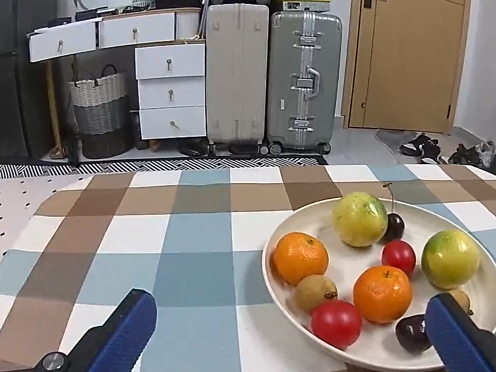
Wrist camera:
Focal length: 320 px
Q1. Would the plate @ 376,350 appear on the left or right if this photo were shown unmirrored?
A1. Right.

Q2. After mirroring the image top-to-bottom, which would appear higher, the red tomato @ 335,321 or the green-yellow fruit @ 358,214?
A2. The red tomato.

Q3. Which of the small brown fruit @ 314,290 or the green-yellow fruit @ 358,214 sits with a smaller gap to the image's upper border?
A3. The green-yellow fruit.

